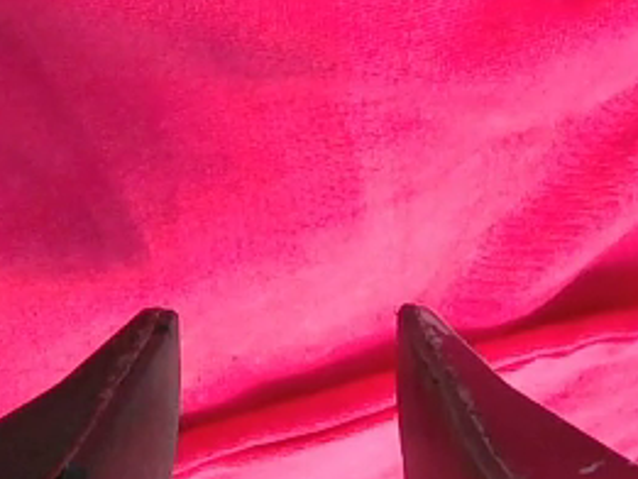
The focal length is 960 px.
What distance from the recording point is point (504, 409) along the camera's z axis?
103 mm

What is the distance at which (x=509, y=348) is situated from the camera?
0.623 feet

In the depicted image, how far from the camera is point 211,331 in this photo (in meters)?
0.17

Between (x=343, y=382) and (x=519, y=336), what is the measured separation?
0.04 m

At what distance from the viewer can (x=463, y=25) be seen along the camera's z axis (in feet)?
0.45

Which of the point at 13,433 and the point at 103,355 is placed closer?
the point at 13,433

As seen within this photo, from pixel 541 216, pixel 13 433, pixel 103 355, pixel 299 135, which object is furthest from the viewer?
pixel 541 216

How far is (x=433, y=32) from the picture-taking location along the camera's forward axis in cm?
13.7

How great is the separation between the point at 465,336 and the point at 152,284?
0.07 metres

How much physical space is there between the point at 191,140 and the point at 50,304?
0.04 m

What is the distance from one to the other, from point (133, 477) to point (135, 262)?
48 millimetres

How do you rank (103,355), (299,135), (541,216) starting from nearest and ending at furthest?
(103,355)
(299,135)
(541,216)

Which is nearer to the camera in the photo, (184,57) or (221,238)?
(184,57)

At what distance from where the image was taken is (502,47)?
0.14 meters

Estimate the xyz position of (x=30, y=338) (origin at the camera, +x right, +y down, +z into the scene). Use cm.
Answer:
(-4.7, 1.6, 15.4)

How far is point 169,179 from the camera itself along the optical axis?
0.14m

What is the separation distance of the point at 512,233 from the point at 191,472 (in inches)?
2.94

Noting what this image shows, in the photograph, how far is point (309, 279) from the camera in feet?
0.55

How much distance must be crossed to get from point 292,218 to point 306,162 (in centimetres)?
1.2

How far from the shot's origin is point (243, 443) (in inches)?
7.12

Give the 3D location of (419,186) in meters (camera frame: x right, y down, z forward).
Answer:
(0.017, -0.009, 0.160)

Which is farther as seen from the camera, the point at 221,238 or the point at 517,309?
the point at 517,309

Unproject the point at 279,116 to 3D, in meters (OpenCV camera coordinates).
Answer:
(-0.006, -0.018, 0.139)
